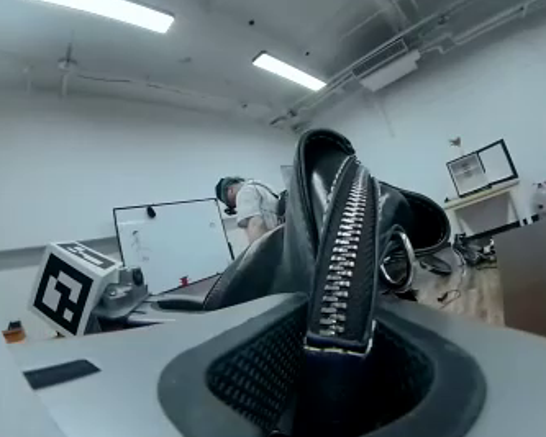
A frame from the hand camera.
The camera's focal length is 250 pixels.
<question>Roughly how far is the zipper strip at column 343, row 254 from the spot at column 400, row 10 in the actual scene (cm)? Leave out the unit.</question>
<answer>363</answer>
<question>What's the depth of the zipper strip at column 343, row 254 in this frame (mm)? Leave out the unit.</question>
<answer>83</answer>
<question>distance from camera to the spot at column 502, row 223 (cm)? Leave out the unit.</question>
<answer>261</answer>
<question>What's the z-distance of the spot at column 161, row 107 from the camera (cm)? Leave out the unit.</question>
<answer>298</answer>
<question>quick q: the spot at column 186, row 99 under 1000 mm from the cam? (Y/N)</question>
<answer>N.</answer>
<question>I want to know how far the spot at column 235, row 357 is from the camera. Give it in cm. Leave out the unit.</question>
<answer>8</answer>
